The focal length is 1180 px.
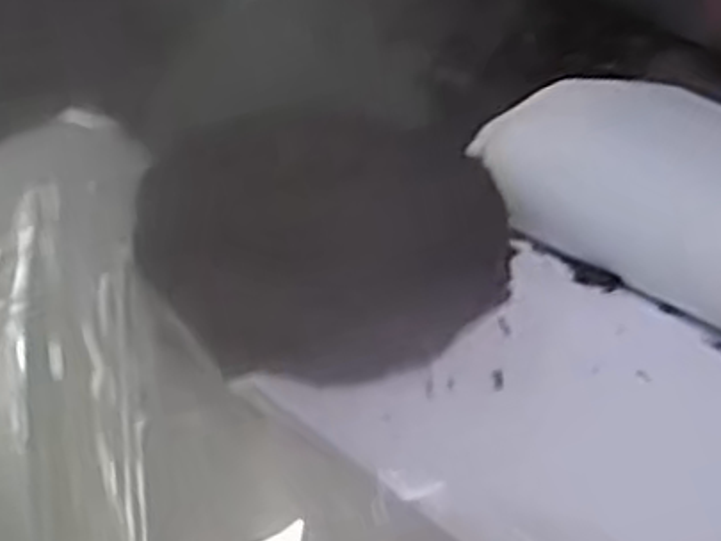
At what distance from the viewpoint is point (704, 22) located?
2.909 feet

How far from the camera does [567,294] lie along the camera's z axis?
0.701 metres

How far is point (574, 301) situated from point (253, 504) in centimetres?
22.2

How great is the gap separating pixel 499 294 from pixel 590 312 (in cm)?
5.8

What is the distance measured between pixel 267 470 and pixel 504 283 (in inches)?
6.82

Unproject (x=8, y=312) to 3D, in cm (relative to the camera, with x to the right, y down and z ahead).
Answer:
(-19.4, 2.3, 64.7)

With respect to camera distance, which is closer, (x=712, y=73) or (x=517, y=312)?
(x=517, y=312)

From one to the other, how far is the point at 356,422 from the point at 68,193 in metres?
0.243

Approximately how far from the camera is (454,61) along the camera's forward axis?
89.7cm

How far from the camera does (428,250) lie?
26.48 inches

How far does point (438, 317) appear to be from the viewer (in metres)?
0.649

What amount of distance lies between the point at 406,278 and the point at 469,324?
4.4 cm

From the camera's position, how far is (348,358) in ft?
2.102

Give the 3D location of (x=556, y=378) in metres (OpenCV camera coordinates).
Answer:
(0.110, 0.060, 0.666)

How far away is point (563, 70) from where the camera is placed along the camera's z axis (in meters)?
0.904

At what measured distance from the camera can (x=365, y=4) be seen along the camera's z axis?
0.950 m

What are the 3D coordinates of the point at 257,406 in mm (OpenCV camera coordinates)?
(-52, 68, 590)

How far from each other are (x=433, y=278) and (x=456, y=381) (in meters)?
0.061

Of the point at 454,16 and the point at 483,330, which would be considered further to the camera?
the point at 454,16

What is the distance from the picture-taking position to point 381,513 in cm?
56.8
